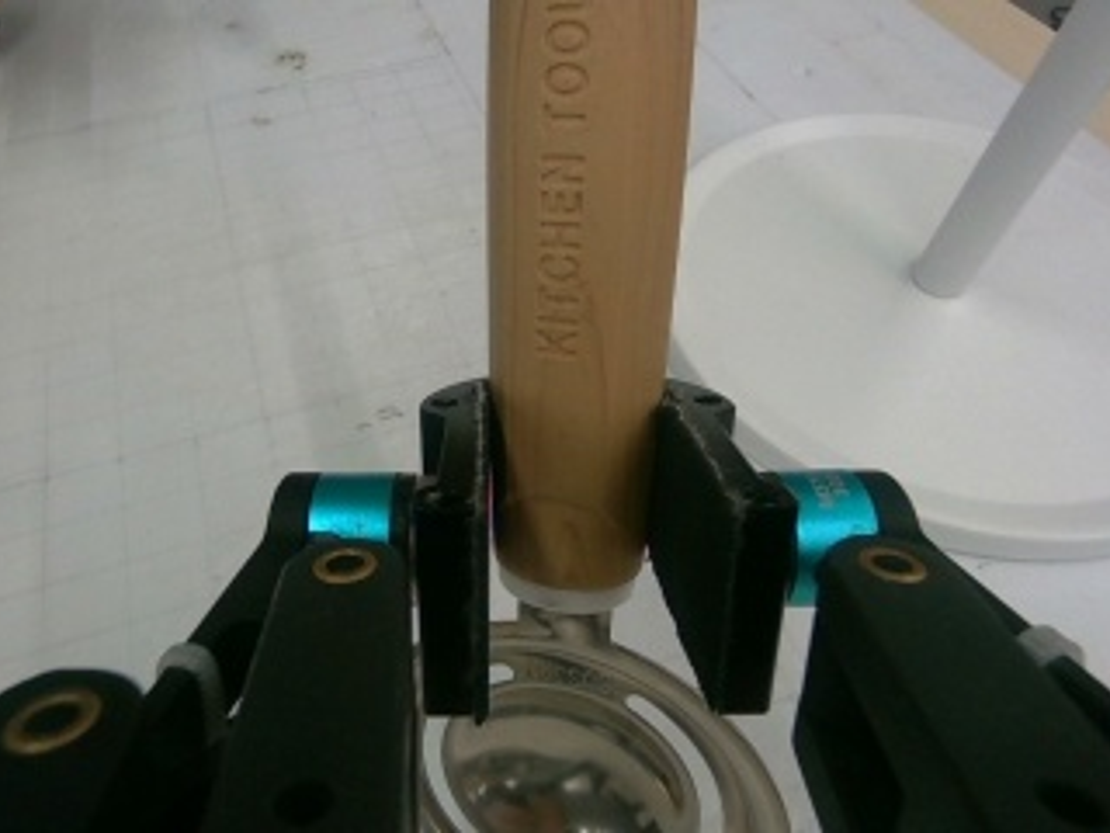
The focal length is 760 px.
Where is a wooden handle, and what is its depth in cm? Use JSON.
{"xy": [591, 57], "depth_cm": 8.2}
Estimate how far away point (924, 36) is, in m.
0.39
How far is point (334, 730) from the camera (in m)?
0.05
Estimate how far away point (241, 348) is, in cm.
27.2
